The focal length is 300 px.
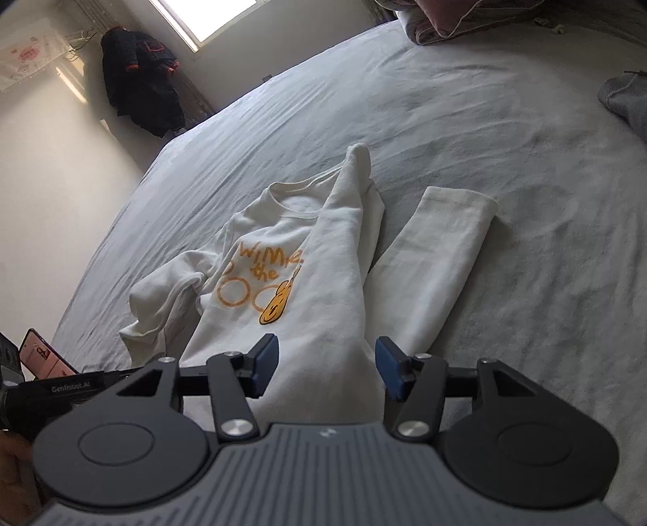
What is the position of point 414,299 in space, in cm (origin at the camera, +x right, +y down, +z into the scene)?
(6.9, 2.4, 22.7)

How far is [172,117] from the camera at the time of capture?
1966 mm

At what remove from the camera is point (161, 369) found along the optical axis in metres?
0.078

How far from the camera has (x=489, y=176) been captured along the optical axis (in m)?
0.259

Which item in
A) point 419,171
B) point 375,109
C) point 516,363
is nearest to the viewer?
point 516,363

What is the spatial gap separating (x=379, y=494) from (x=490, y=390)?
0.146ft

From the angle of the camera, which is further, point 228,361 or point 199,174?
point 199,174

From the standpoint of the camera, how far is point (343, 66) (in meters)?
0.763

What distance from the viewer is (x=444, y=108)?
363 millimetres

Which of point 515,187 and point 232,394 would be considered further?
point 515,187

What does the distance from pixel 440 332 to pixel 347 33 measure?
2.383 meters

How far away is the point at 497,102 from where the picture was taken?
311 mm

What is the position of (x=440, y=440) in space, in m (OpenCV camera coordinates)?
(0.024, 0.036, 0.052)

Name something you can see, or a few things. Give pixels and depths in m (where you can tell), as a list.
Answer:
- phone (45,356)
- sleeve (437,259): 0.233 m

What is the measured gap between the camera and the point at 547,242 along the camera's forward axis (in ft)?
0.630

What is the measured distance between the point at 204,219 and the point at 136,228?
48.6 cm

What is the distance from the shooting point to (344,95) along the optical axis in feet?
1.912

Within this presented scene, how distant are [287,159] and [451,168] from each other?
0.313 m
